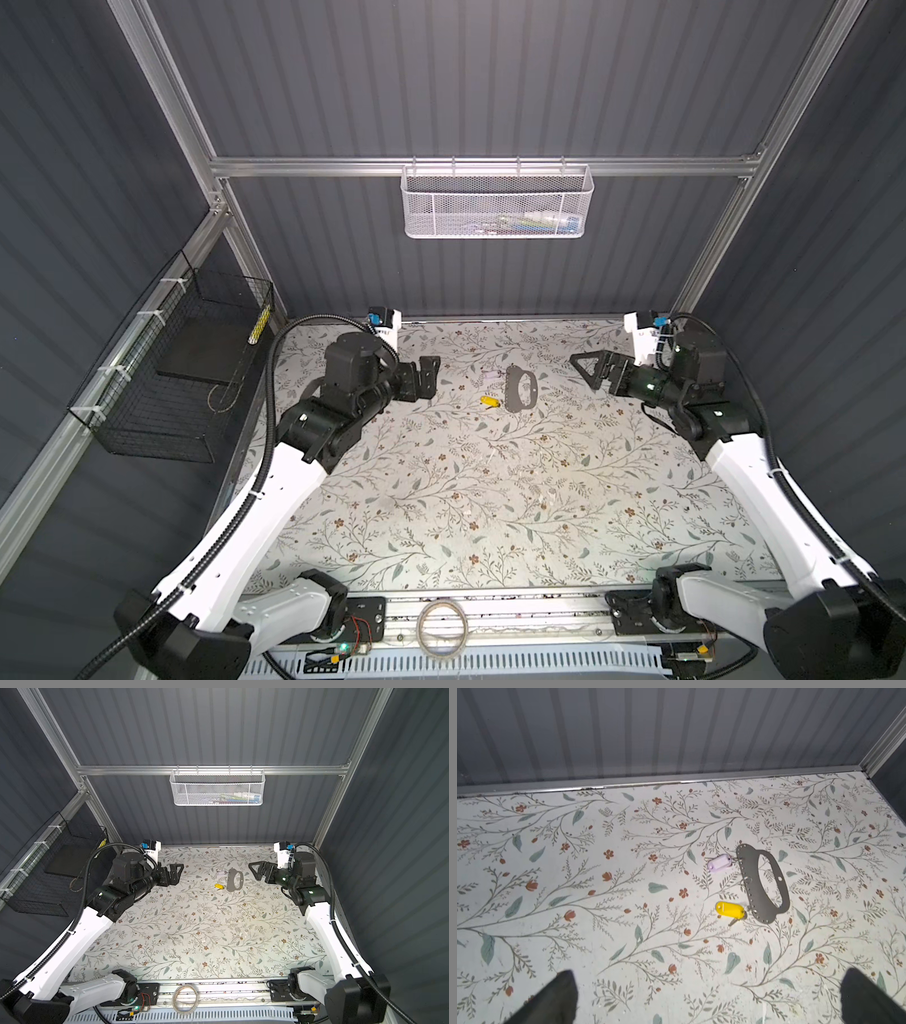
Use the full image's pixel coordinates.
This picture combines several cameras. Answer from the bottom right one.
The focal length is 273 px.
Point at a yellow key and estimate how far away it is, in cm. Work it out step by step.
Position in the image: (730, 908)
Edges: (715, 907), (745, 913)
Apparent size = √((745 - 715)² + (913 - 907)²) = 31 px
Actual size ≈ 5.1 cm
Depth = focal length · actual size / apparent size = 273 · 5.1 / 31 = 44.9 cm
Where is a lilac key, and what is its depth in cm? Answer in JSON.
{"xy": [720, 862], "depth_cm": 49.7}
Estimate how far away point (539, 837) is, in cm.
45.4
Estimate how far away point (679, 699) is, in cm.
50.2
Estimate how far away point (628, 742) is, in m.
0.54
